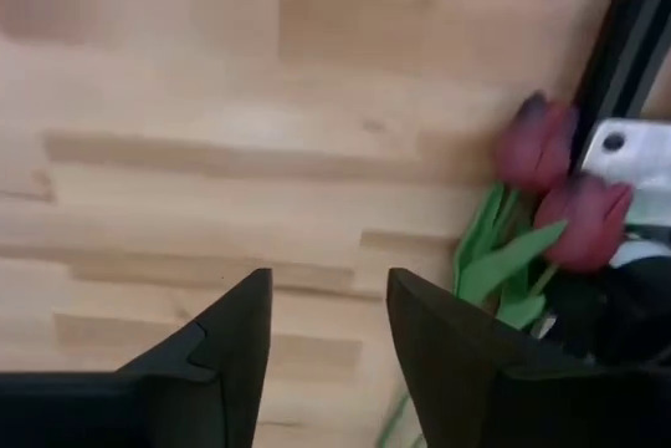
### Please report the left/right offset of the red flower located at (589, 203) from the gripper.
right 12.2 cm

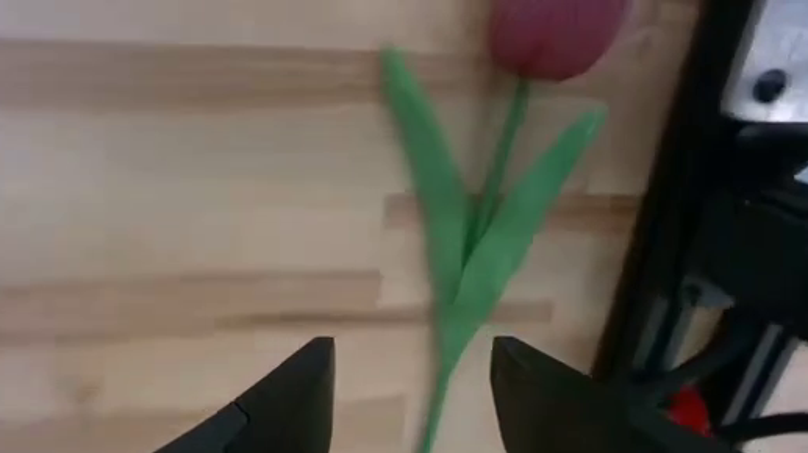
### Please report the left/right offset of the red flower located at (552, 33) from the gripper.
right 3.5 cm

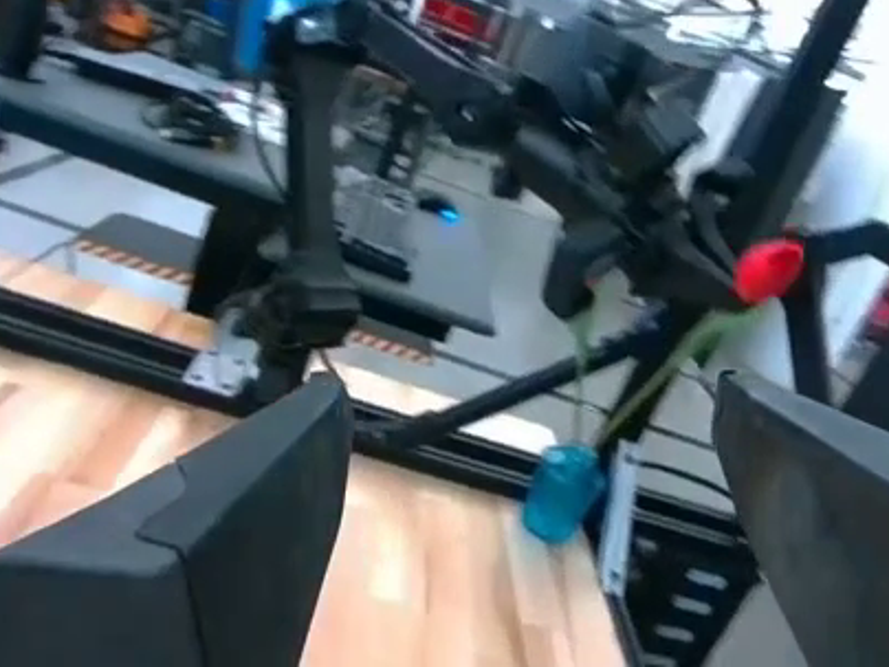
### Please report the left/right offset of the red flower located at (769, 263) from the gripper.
right 16.4 cm

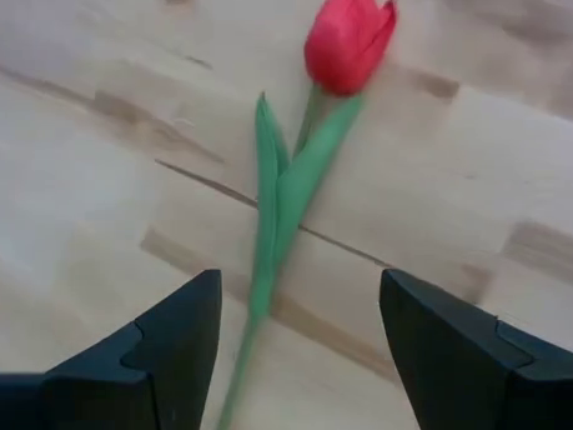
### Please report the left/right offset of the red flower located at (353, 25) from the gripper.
right 2.3 cm

